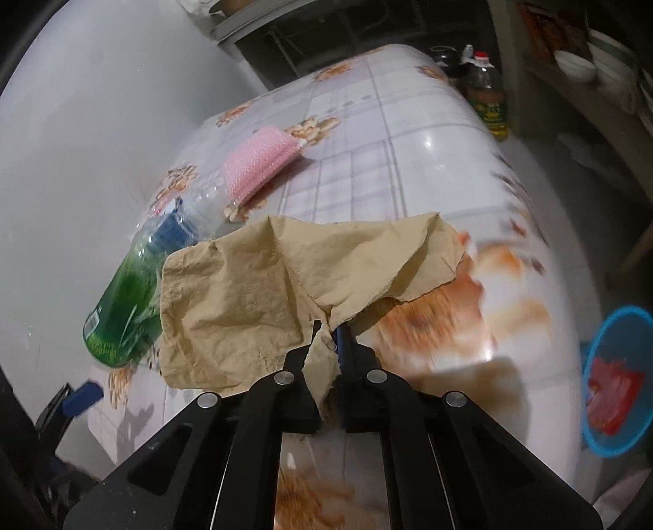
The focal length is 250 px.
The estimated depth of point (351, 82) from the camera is 29.9cm.
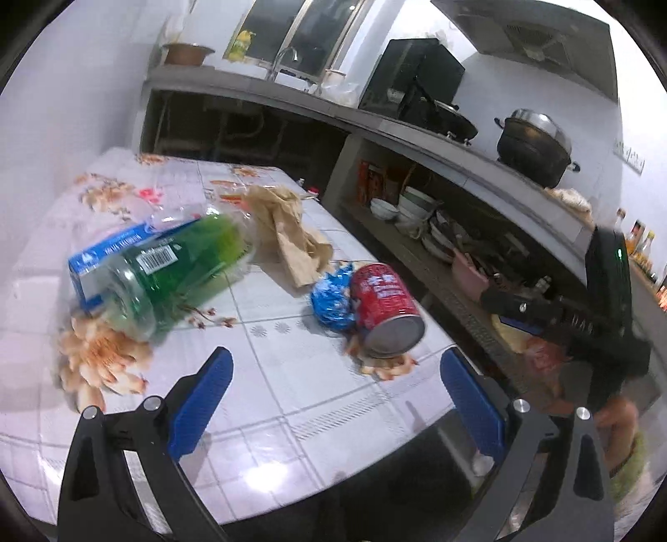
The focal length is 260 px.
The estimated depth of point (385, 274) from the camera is 27.2cm.
